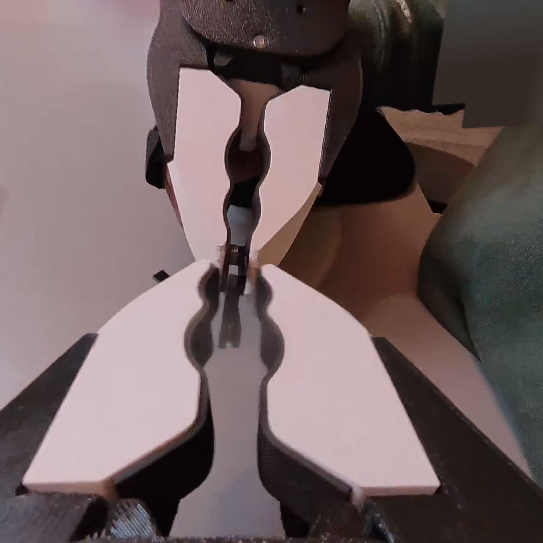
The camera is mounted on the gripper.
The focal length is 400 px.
Give me the depth of pixel 335,7.
18.0 centimetres
Ranking pixel 161,18 and pixel 426,456 by distance from the camera, which comes out farther?
pixel 161,18
Would you say pixel 339,254 sits under 18 centimetres away from the camera? Write 1 for yes and 0 for no.
0
